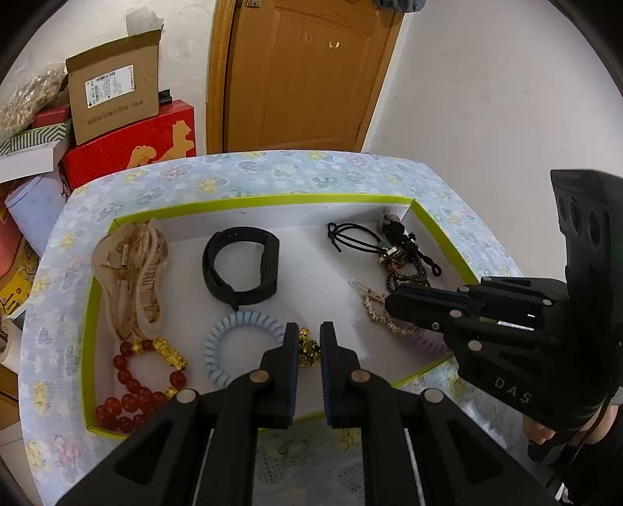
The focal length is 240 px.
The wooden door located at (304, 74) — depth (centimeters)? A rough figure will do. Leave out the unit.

72

